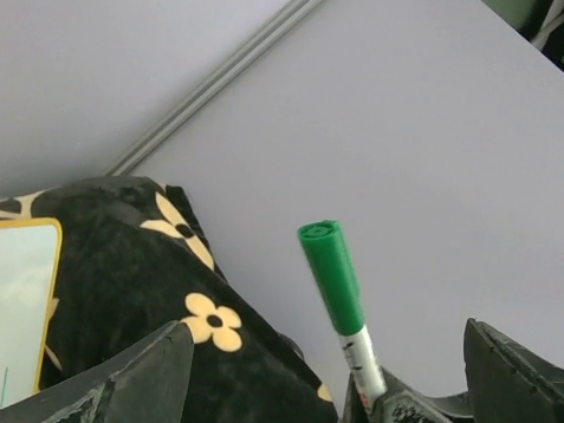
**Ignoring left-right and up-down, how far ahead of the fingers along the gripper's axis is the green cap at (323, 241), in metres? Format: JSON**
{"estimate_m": 0.016}

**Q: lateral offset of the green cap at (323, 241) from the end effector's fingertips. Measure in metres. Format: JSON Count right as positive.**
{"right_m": -0.001}

